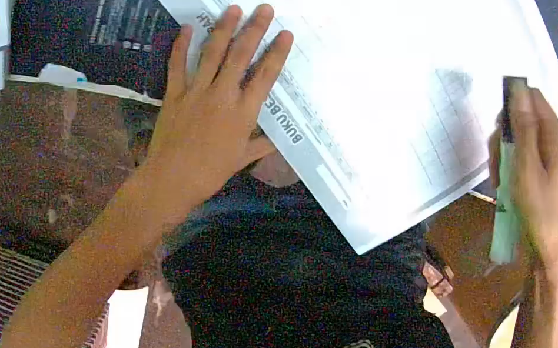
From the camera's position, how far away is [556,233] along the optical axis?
0.700 ft

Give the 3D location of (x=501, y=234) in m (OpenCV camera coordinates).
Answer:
(0.207, 0.051, 0.285)

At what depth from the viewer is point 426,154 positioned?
33.0 centimetres

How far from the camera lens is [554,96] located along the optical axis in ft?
1.05

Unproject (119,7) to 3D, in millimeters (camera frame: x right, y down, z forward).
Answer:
(-138, -152, 272)

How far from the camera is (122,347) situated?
1.41 m

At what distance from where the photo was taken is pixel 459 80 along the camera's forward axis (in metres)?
0.31

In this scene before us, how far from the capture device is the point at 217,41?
278 millimetres

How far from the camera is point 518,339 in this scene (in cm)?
27.2

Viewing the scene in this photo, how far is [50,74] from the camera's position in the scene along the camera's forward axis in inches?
11.19

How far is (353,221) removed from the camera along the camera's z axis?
355 mm
